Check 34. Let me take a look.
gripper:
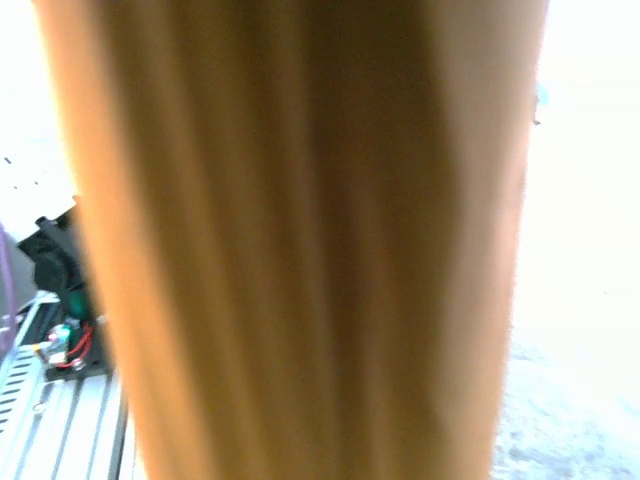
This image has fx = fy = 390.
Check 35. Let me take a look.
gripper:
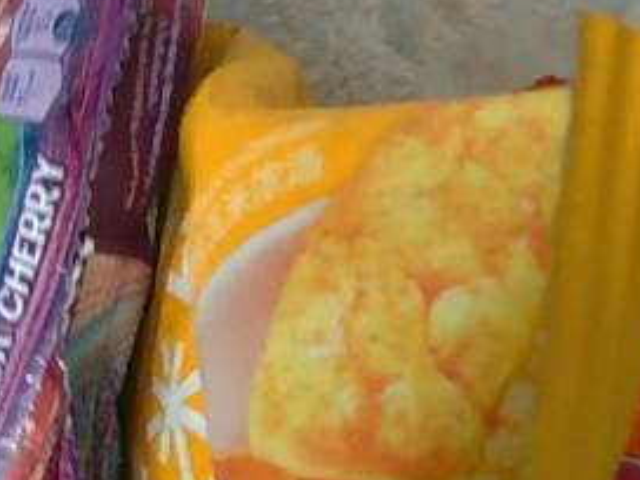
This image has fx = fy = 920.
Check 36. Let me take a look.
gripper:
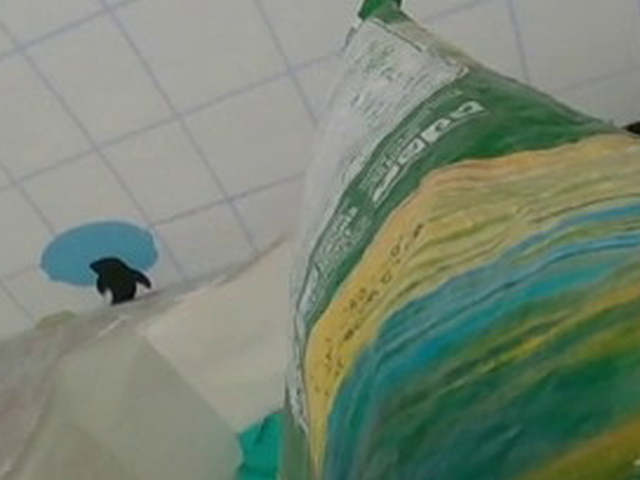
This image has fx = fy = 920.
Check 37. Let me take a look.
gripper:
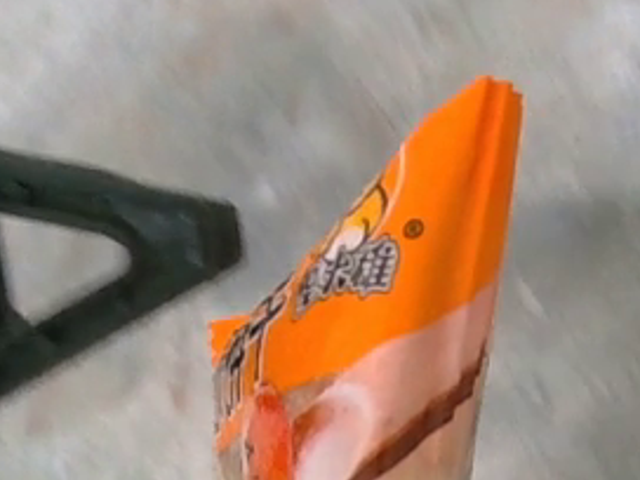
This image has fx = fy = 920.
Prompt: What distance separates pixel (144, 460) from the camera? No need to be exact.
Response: About 0.31 m

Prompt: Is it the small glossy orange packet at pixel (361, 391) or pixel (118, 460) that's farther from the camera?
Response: Pixel (118, 460)

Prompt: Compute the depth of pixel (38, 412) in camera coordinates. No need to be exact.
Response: About 0.39 m

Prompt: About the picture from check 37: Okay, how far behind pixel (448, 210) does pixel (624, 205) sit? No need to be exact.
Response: About 0.11 m

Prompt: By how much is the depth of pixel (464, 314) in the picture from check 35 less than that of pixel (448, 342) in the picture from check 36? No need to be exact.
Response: 0.02 m

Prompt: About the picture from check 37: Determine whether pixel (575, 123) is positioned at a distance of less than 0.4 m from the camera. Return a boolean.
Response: True

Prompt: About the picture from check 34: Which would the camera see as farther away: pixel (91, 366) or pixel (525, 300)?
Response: Pixel (525, 300)

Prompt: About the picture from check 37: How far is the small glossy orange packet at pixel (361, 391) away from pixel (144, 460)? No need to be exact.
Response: About 0.25 m

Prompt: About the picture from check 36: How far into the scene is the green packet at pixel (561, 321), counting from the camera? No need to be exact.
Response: About 0.08 m

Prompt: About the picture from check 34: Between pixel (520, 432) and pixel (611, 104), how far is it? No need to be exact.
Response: About 0.55 m

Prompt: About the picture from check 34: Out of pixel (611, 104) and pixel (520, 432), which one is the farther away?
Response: Pixel (611, 104)

